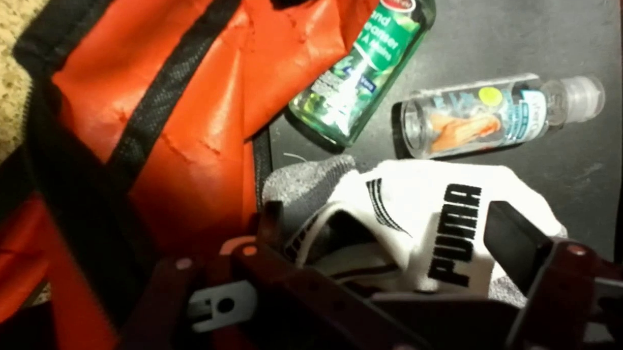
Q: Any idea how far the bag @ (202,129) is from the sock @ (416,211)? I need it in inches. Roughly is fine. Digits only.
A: 4
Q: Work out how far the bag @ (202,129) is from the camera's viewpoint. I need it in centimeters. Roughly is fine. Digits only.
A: 16
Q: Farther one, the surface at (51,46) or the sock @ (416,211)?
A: sock @ (416,211)
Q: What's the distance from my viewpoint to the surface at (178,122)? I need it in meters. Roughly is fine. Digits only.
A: 0.15
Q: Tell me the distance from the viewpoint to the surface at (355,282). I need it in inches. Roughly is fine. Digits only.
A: 8
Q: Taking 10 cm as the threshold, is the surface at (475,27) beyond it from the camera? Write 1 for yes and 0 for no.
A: 1
